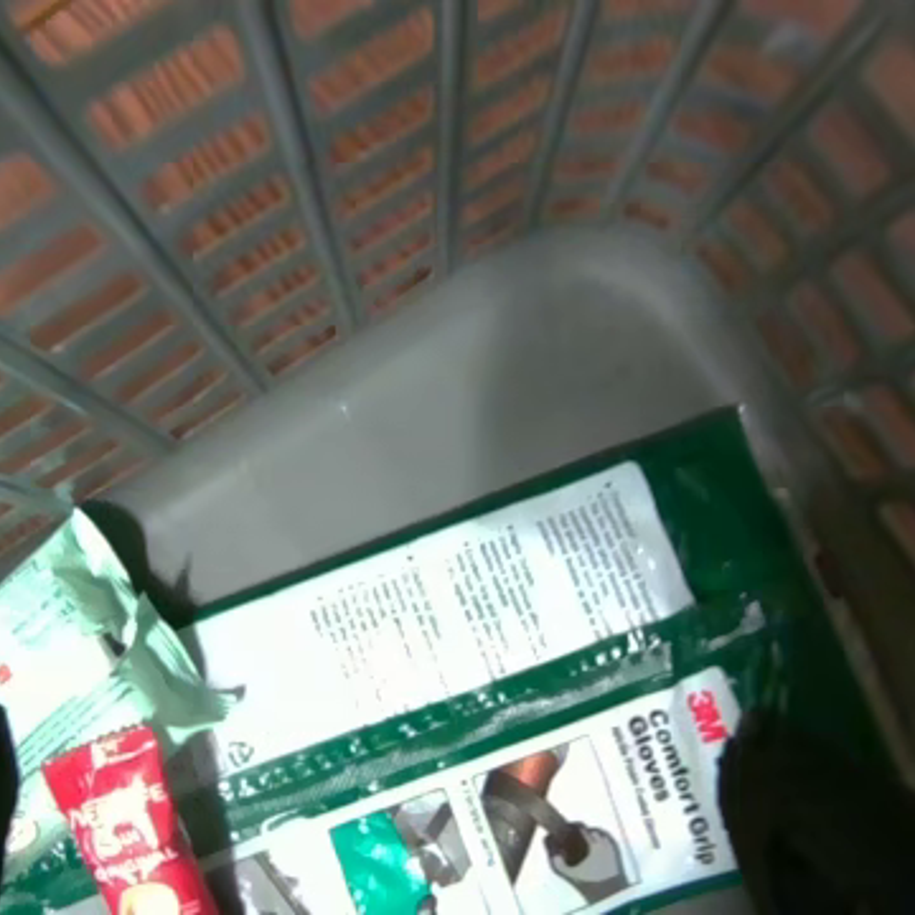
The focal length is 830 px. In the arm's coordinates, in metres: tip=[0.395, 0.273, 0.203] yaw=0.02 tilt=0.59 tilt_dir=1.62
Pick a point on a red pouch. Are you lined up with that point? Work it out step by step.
Red pouch: at (105, 776)
Spot straight below the gripper: (368, 634)
Error right in the picture ≈ -0.076 m
Error up in the picture ≈ -0.039 m
Picture right, in the arm's axes = (cos(yaw), sin(yaw)) = (cos(0.02), sin(0.02)) = (1.000, 0.020)
Picture up, in the arm's axes = (-sin(yaw), cos(yaw)) = (-0.020, 1.000)
Move = error right × picture right + error up × picture up = -0.076 × (1.000, 0.020) + (-0.039) × (-0.020, 1.000) = (-0.075, -0.041) m
Goal = tip + move = (0.395, 0.273) + (-0.075, -0.041) = (0.320, 0.232) m
Distance to move = √((-0.075)² + (-0.041)²) = 0.085 m
Lined up (within 0.02 m)? 0.085 ≥ 0.02, so no
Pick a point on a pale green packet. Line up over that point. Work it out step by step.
Pale green packet: at (64, 649)
Spot straight below the gripper: (368, 634)
Error right in the picture ≈ -0.092 m
Error up in the picture ≈ -0.004 m
Picture right, in the arm's axes = (cos(yaw), sin(yaw)) = (cos(0.02), sin(0.02)) = (1.000, 0.020)
Picture up, in the arm's axes = (-sin(yaw), cos(yaw)) = (-0.020, 1.000)
Move = error right × picture right + error up × picture up = -0.092 × (1.000, 0.020) + (-0.004) × (-0.020, 1.000) = (-0.092, -0.006) m
Goal = tip + move = (0.395, 0.273) + (-0.092, -0.006) = (0.303, 0.267) m
Distance to move = √((-0.092)² + (-0.006)²) = 0.092 m
Already lined up (within 0.02 m)? 0.092 ≥ 0.02, so no
